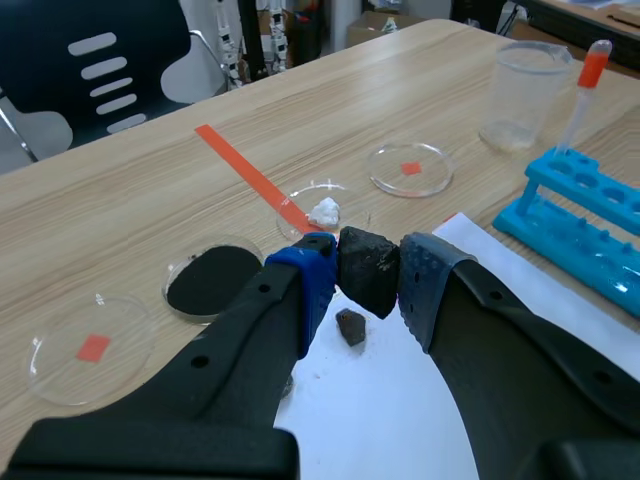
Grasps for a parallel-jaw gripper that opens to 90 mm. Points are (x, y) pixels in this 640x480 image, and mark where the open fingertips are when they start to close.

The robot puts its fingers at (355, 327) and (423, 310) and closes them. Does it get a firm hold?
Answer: No

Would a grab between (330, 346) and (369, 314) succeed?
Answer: Yes

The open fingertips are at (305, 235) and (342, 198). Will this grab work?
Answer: Yes

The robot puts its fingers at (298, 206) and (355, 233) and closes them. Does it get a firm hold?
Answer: Yes

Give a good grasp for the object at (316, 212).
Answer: [[297, 218], [349, 216]]

